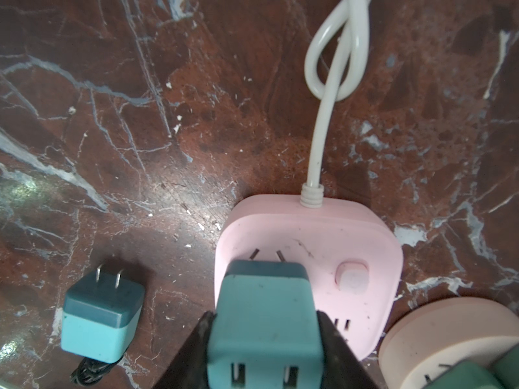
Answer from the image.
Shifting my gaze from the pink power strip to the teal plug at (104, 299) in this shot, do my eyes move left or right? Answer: left
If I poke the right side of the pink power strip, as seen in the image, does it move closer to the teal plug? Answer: yes
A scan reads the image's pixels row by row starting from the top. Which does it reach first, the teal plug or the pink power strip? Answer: the pink power strip
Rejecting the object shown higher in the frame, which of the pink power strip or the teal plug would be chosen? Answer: the teal plug
